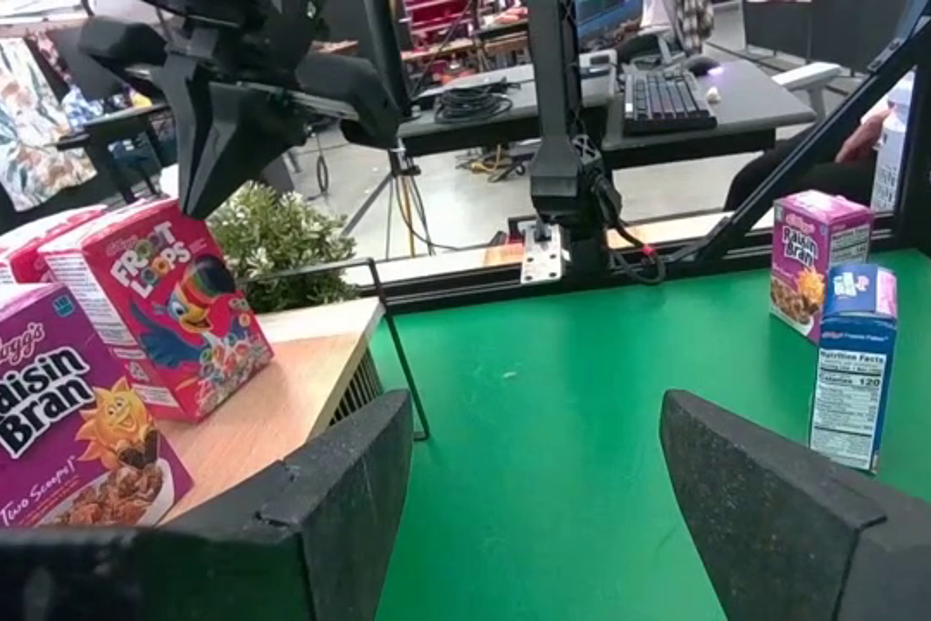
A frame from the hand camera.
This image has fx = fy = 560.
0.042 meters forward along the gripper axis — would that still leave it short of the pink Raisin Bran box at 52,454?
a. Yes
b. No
a. Yes
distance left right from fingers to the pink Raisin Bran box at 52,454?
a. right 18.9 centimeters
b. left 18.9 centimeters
b. left 18.9 centimeters
